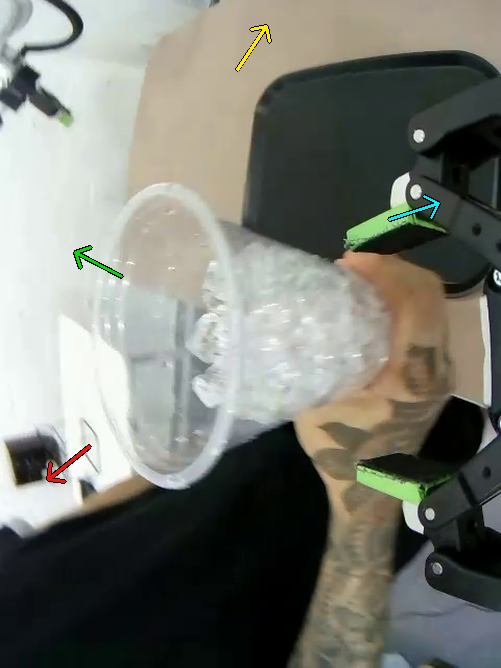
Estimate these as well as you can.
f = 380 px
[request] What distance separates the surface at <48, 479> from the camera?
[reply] 87.5 centimetres
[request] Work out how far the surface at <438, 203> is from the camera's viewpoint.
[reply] 8.5 centimetres
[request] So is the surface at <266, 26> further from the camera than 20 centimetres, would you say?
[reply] yes
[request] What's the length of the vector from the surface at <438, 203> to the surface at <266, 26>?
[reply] 56.6 centimetres
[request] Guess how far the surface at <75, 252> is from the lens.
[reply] 138.4 centimetres
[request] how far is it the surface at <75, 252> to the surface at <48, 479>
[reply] 91.3 centimetres
